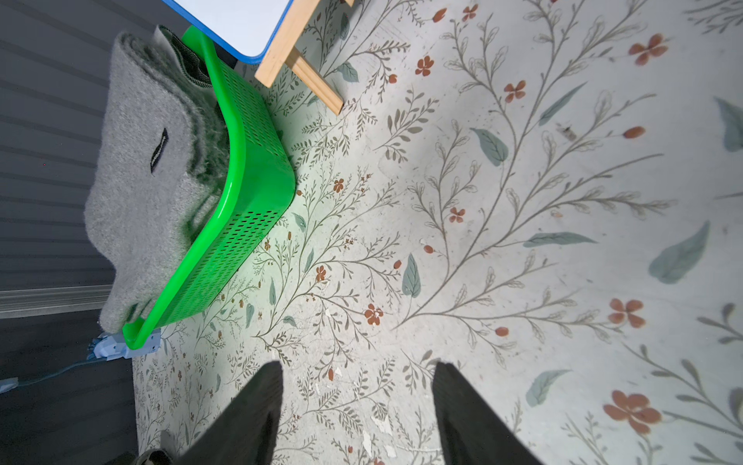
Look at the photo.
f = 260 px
- In gripper-forward terms, how far away is the green basket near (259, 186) from the tips? Answer in a sentence.
- Along the gripper's pointing direction, the green basket lies ahead of the fingertips by 19 cm.
- find the forward offset of the cloth near (161, 173) from the fingertips along the gripper's pointing direction
Answer in a sentence.
- In the pointing direction, the distance still to close between the jaws and the cloth near (161, 173) is 21 cm.
- how far left right up down to get on the green basket
Answer in a sentence.
- The lateral and vertical move bringing the gripper in line with the green basket is 11 cm left and 0 cm up.
- how much to move the arm left or right and up or down so it lines up with the cloth near (161, 173)
Answer in a sentence.
- The horizontal and vertical correction to target the cloth near (161, 173) is 22 cm left and 1 cm up.
